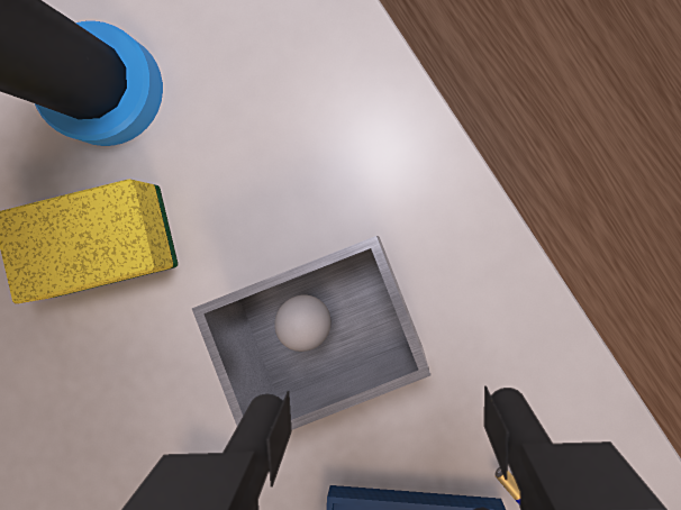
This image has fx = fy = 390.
lateral correction for the ball - 5.5 centimeters to the left
TCP approach offset of the bin @ (343, 360) - 16.3 centimeters
end effector lateral offset to the bin @ (343, 360) - 3.2 centimeters to the left
axial distance tip to the sponge - 15.2 centimeters
